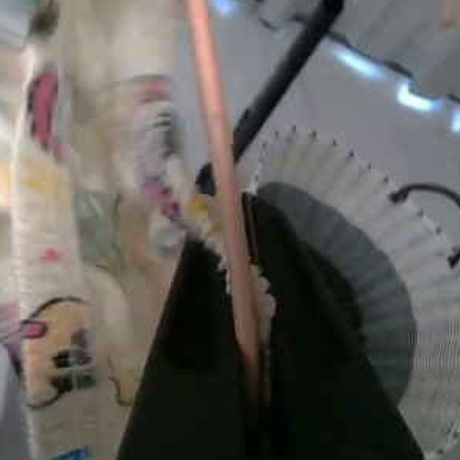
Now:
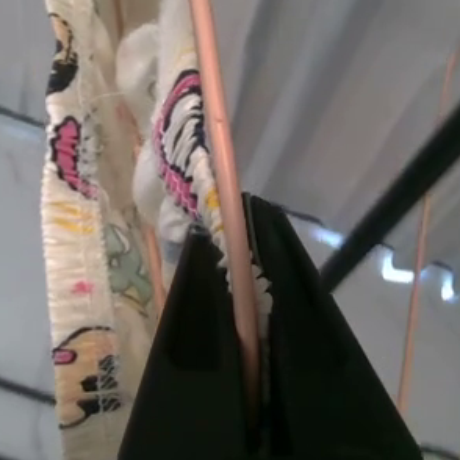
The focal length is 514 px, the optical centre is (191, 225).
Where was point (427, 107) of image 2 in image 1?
out of view
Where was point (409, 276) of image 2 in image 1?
[424, 103]
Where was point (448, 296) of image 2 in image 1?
[457, 128]
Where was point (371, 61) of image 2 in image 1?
out of view
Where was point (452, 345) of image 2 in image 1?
[451, 171]
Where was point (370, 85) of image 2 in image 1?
out of view
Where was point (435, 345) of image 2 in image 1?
[436, 168]
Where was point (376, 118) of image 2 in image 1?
out of view
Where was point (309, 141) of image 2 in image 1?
out of view
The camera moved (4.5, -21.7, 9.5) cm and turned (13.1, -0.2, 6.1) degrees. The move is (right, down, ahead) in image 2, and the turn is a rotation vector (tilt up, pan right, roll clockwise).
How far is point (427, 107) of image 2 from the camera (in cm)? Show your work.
Same point in image 1: out of view, so can't triangulate
Estimated depth: about 105.6 cm
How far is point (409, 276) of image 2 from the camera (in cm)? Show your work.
Same point in image 1: (424, 103)
Lens distortion: small
Corrected for the turn = (424, 103) rotated by (-13.1, 0.2, -6.1) degrees = (411, 199)
Disparity in y = 199 - 276 = -77 px
Pixels from centre = 199 - 225 = -26 px
Depth = (focal length * move down - pixels from centre * move ahead) / disparity = (514 * (-21.7) - (-26) * 9.5) / (-77) = (-11153.8 - (-247)) / (-77) = -10906.8 / (-77) = 141.6 cm
